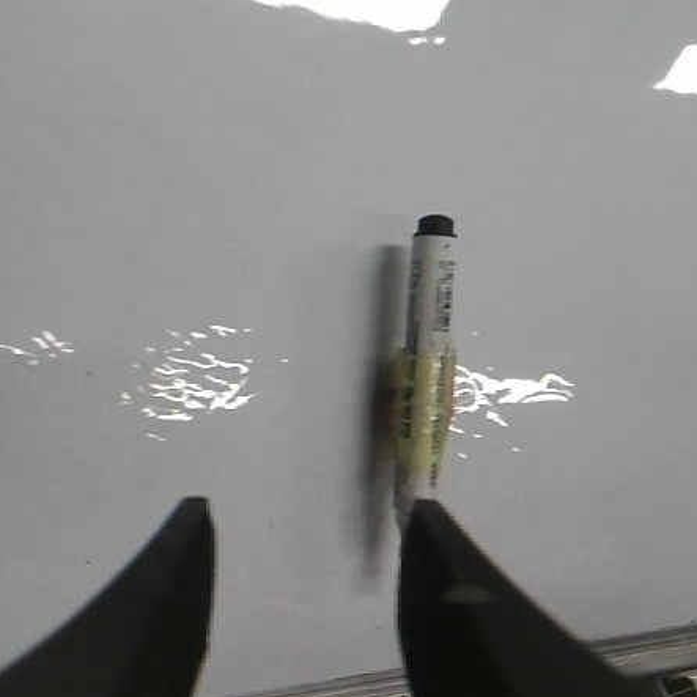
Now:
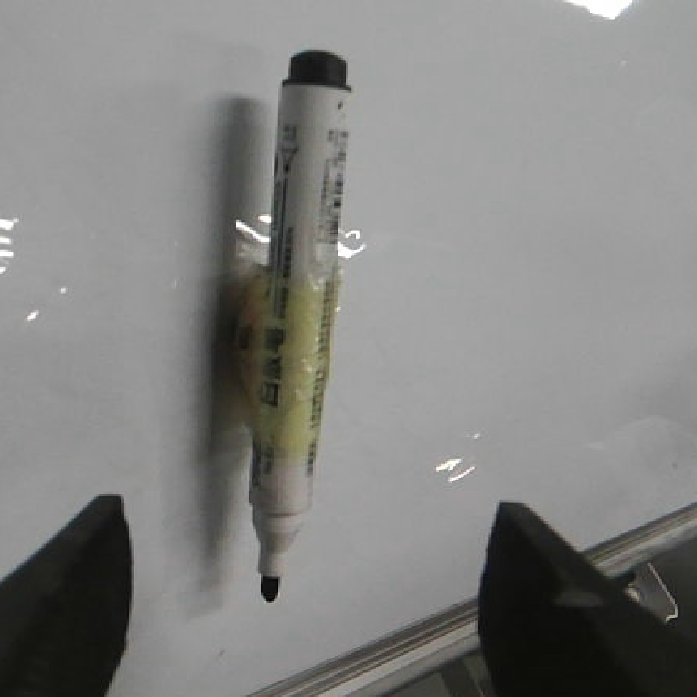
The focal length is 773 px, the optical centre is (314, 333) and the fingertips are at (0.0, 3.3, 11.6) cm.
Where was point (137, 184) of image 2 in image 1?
[324, 300]
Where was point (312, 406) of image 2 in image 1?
[432, 438]
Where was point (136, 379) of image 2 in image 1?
[320, 422]
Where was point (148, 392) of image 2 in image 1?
[328, 431]
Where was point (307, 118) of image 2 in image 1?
[426, 255]
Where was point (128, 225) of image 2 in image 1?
[318, 325]
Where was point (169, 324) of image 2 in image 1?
[341, 389]
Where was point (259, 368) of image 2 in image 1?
[399, 413]
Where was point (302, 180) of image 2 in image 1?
[424, 292]
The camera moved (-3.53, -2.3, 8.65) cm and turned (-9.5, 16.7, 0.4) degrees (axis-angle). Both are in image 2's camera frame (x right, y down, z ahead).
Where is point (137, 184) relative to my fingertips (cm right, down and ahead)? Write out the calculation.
Same point in image 1: (324, 300)
Lens distortion: small
Corrected for the turn = (324, 300) rotated by (9.5, -16.7, -0.4) degrees = (89, 165)
Parallax in x = 89 - 137 = -48 px
Pixels from centre = 89 - 314 = -225 px
Depth = (focal length × move right - pixels from centre × move ahead) / parallax = (773 × (-3.53) - (-225) × 8.65) / (-48) = (-2728.69 - (-1946.25)) / (-48) = -782.44 / (-48) = 16.3 cm
Right of the camera = (x - centre x) × depth / focal length = (137 - 314) × 16.3 / 773 = -3.7 cm
Down from the camera = (y - centre y) × depth / focal length = (184 - 333) × 16.3 / 773 = -3.1 cm
From the fingertips = (right, down, depth) - fingertips = (-3.7, -3.1, 16.3) - (0.0, 3.3, 11.6) = (-3.7, -6.4, 4.7) cm
Between the fingers? no
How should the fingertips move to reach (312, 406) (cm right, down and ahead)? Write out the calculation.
Same point in image 1: (432, 438)
Lens distortion: small
Corrected for the turn = (432, 438) rotated by (9.5, -16.7, -0.4) degrees = (205, 308)
Parallax in x = 205 - 312 = -107 px
Pixels from centre = 205 - 314 = -109 px
Depth = (focal length × move right - pixels from centre × move ahead) / parallax = (773 × (-3.53) - (-109) × 8.65) / (-107) = (-2728.69 - (-942.85)) / (-107) = -1785.84 / (-107) = 16.7 cm
Right of the camera = (x - centre x) × depth / focal length = (312 - 314) × 16.7 / 773 = 0.0 cm
Down from the camera = (y - centre y) × depth / focal length = (406 - 333) × 16.7 / 773 = 1.6 cm
From the fingertips = (right, down, depth) - fingertips = (0.0, 1.6, 16.7) - (0.0, 3.3, 11.6) = (0.0, -1.7, 5.1) cm
Between the fingers? no
